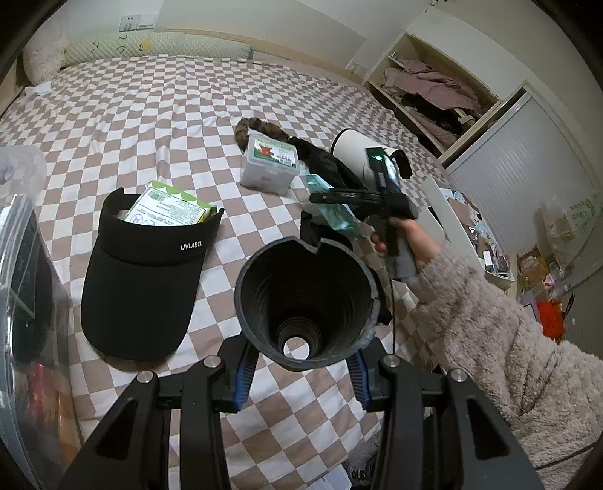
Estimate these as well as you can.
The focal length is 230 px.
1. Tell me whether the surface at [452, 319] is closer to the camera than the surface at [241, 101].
Yep.
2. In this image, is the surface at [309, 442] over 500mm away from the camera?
Nope.
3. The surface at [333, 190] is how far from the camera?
341mm.
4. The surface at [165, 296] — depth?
223mm.
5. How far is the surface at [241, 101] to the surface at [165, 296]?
604mm.
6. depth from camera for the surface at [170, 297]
229mm.
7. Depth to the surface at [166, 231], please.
209mm.
